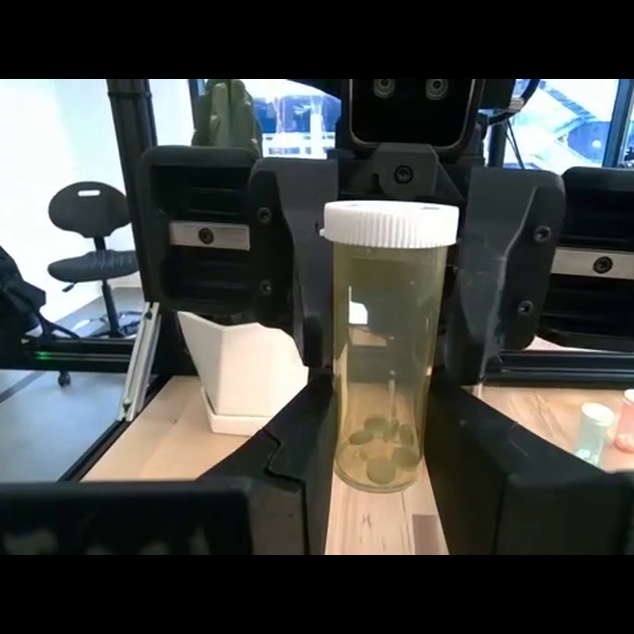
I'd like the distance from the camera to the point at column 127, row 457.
about 17.7 inches
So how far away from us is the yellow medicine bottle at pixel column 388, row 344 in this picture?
about 3.4 inches
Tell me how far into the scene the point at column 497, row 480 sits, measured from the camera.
about 2.3 inches
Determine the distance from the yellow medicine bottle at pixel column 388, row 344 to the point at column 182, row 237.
about 4.0 inches
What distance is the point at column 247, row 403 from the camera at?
about 18.2 inches
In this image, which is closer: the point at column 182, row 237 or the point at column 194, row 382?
the point at column 182, row 237
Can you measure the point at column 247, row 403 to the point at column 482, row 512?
about 16.4 inches
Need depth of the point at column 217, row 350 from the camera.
about 17.0 inches
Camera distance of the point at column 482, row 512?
about 2.5 inches
